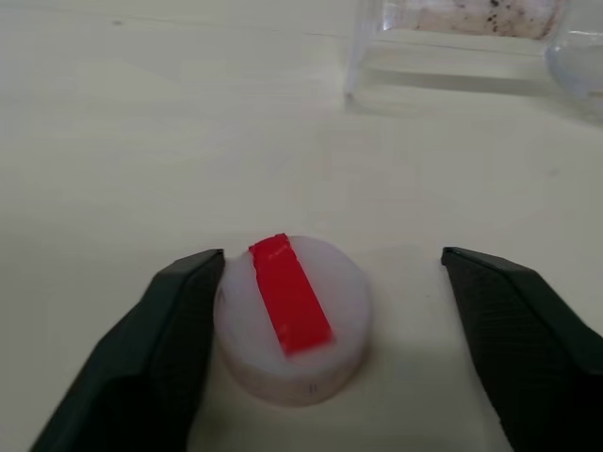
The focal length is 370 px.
Which of pixel [525, 290] and pixel [215, 353] is at the greater distance from the camera? I'd go with pixel [215, 353].
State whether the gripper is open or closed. The gripper is open.
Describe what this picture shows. Two dark gripper fingers are on either side of a round white cap with a red strip on a pale surface, with part of a clear container holding something speckled at the top right.
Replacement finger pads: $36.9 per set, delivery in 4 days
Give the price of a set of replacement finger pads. $36.9 per set
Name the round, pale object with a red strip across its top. a white cap or lid
Give me the range from the camera to the spot @ [291, 315]. Roughly 8.9cm from the viewpoint.
